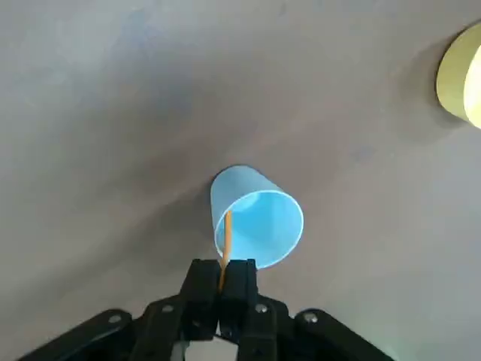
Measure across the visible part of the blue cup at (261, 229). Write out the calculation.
Real span ≈ 9.2 cm
Edges: (210, 191), (290, 251)
Span in the image = √((290 − 210)² + (251 − 191)²) = 100 px
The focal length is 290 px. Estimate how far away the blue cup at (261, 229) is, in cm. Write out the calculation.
Depth = focal length × real span ÷ span in the image = 290 × 9.2 ÷ 100 = 26.7 cm
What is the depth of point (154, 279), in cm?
32.6
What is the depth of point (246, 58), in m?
0.261
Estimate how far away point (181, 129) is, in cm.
26.9
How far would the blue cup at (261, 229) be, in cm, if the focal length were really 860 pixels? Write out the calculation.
Depth = focal length × real span ÷ span in the image = 860 × 9.2 ÷ 100 = 79.1 cm
